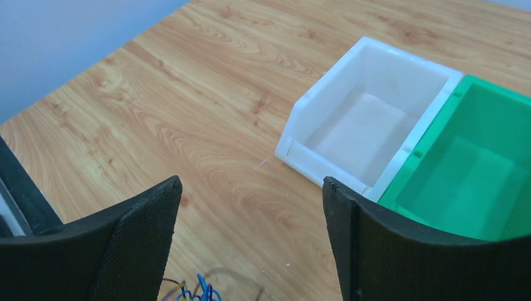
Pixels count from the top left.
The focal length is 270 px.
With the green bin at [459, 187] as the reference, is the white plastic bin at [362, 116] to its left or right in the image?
Left
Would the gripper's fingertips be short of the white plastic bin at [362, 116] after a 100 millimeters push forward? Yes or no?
Yes
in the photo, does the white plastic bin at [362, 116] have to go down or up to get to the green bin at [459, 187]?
Down
